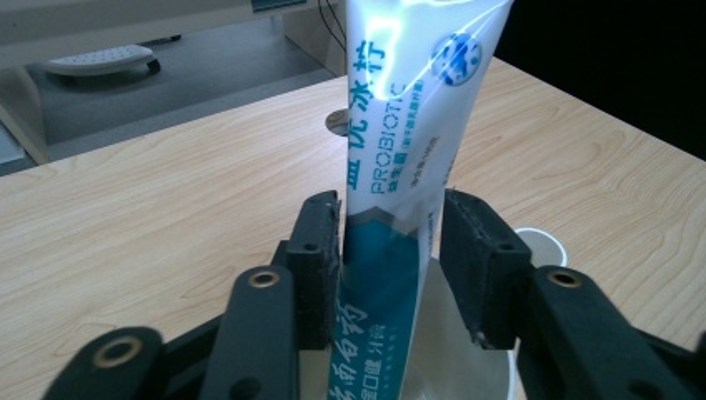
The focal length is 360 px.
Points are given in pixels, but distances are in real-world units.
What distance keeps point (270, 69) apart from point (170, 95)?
46.3 centimetres

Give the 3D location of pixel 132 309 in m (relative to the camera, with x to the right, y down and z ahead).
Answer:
(-0.137, 0.067, 0.222)

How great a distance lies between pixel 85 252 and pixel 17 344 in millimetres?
64

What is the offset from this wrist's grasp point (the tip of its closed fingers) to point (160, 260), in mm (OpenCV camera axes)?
(-141, 34, 133)

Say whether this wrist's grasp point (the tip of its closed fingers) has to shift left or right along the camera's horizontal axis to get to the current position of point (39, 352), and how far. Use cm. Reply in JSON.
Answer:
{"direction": "left", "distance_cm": 18.7}

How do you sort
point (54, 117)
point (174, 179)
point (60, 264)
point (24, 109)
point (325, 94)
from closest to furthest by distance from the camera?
1. point (60, 264)
2. point (174, 179)
3. point (325, 94)
4. point (24, 109)
5. point (54, 117)

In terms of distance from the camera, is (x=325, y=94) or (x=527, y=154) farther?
(x=325, y=94)

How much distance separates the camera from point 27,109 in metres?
1.272

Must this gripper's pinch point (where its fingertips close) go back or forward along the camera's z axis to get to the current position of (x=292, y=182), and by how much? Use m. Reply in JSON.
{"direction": "forward", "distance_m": 0.189}

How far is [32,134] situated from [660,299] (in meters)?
1.614

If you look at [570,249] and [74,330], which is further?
[570,249]

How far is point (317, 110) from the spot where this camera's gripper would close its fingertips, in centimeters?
28.8

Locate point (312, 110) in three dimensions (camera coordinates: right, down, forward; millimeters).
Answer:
(-43, -94, 379)

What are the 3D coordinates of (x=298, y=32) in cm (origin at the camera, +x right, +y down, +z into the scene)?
(-28.2, -86.9, 186.8)

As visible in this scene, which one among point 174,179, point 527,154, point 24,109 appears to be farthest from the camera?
point 24,109

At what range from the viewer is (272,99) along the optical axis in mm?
394

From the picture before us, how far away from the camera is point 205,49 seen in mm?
1850

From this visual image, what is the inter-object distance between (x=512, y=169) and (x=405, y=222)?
0.268 meters

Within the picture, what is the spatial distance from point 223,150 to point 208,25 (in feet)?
3.666

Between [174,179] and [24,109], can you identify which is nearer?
[174,179]

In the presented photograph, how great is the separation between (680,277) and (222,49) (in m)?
2.023

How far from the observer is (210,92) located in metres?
1.564

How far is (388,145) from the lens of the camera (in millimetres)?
80

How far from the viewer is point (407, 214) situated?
0.285ft

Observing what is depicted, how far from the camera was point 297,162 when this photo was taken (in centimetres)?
32.1

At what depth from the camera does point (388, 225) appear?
8.8 centimetres

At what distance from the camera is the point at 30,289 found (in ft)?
0.753
